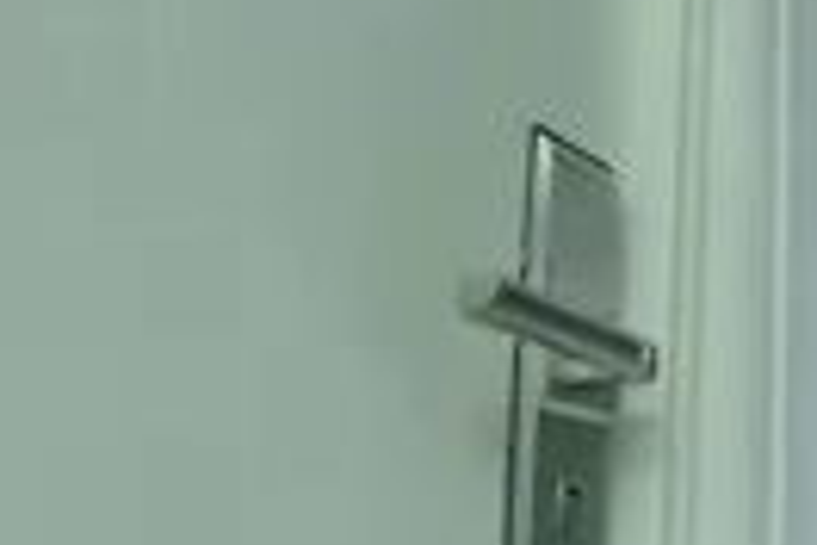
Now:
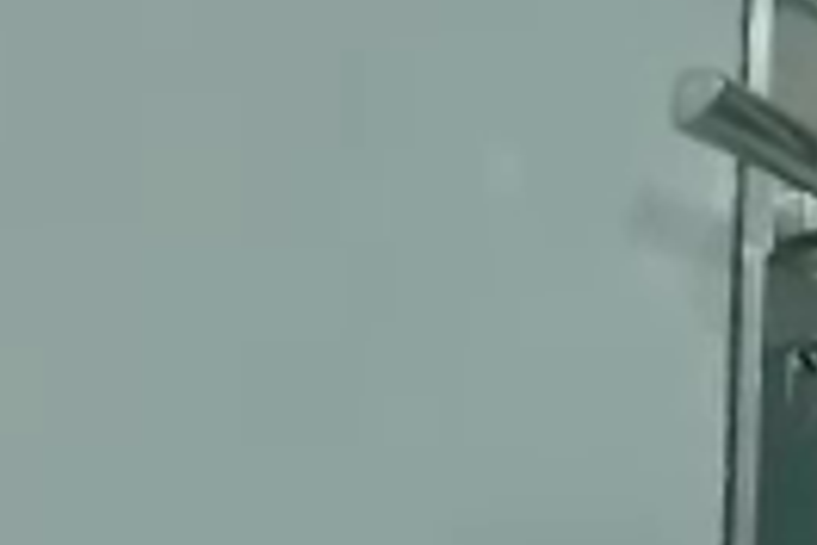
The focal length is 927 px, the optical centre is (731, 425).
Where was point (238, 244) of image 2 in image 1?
[88, 416]
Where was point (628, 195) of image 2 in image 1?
[419, 340]
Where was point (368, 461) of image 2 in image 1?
out of view
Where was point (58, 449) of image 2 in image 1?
out of view
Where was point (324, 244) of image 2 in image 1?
[160, 412]
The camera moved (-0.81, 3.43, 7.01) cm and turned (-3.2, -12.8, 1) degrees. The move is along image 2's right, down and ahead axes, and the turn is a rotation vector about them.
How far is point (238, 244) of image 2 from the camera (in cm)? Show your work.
In image 1: (88, 416)
Lens distortion: too large to triangulate
Depth ≈ 24.0 cm
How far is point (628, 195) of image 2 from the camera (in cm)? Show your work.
In image 1: (419, 340)
Lens distortion: too large to triangulate
Depth ≈ 35.1 cm
